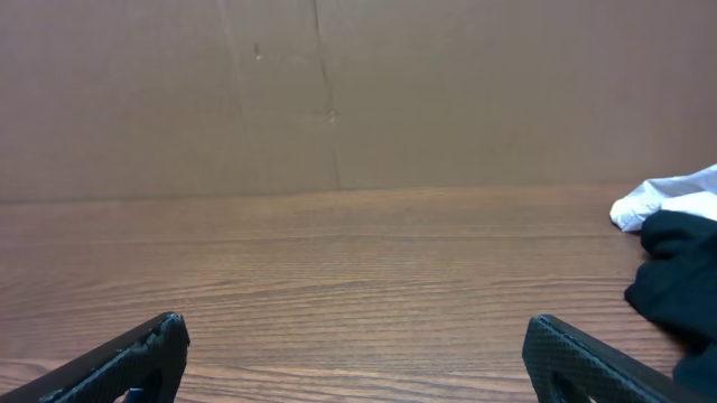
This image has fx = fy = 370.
| the black garment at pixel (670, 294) forward distance from tips along the gripper's axis | 7 inches |
| the black garment horizontal offset from tool tip | 11 inches right |
